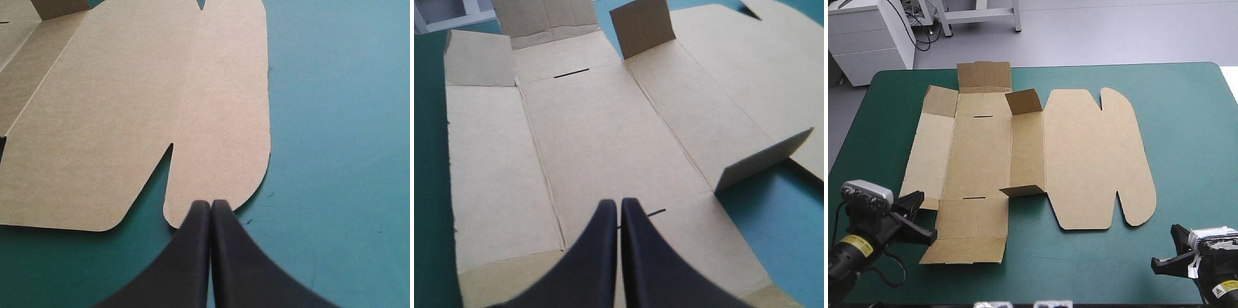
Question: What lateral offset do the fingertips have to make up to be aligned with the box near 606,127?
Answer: Taken left-right from the claw, the box near 606,127 is located 1.3 cm left.

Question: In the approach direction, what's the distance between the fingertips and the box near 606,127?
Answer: The forward offset of the box near 606,127 from the gripper's fingertips along the approach axis is 31.3 cm.

